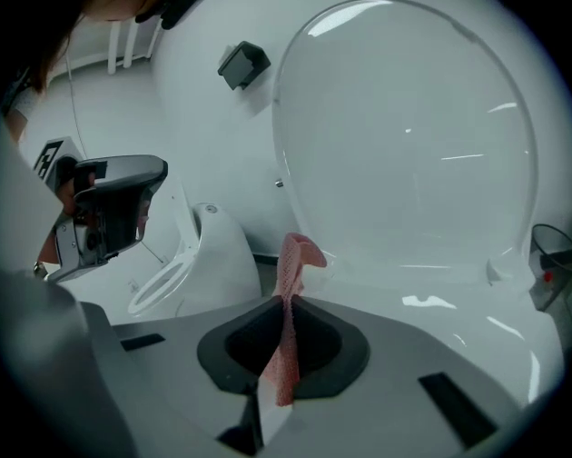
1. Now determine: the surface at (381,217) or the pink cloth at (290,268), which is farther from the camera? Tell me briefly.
I think the surface at (381,217).
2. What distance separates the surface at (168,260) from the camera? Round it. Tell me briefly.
It's roughly 94 cm from the lens.
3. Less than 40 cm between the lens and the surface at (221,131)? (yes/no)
no
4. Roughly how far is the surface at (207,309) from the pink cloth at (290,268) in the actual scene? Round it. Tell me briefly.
roughly 55 cm
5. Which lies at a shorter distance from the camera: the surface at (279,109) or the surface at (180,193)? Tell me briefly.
The surface at (279,109).
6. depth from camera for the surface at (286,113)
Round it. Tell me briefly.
I'd say 18 cm.
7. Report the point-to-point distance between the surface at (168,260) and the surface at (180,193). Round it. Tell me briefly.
About 81 cm apart.
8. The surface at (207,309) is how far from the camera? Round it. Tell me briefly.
Close to 46 cm.
